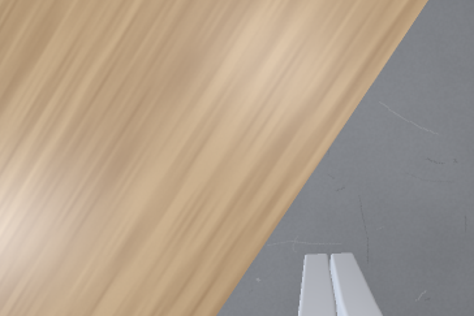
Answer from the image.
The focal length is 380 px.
Check whether the end effector's approach axis comes within 32 millimetres of the spot at x=116, y=139.
A. Yes
B. No
Answer:
B
In the wrist view, how should the gripper be shifted to sit in line with the spot at x=123, y=229?
A. right 57 millimetres, up 6 millimetres
B. left 57 millimetres, up 6 millimetres
Answer:
B
How much reach is still needed along the approach axis to get level with the spot at x=116, y=139 in mm? No need to be exact.
Answer:
19 millimetres.
